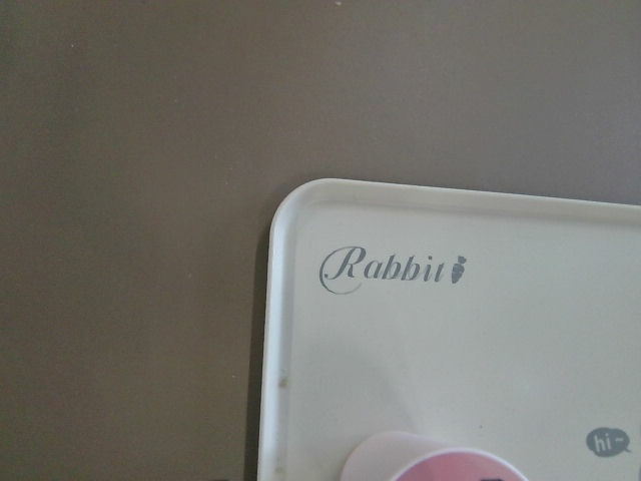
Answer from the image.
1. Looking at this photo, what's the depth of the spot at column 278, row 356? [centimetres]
24.9 centimetres
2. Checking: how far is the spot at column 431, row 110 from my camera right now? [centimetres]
29.5 centimetres
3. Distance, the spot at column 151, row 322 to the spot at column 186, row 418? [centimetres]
5.3 centimetres
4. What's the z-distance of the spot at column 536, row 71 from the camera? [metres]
0.313 metres
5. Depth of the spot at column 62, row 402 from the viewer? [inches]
9.1 inches
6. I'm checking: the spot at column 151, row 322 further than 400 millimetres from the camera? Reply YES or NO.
NO
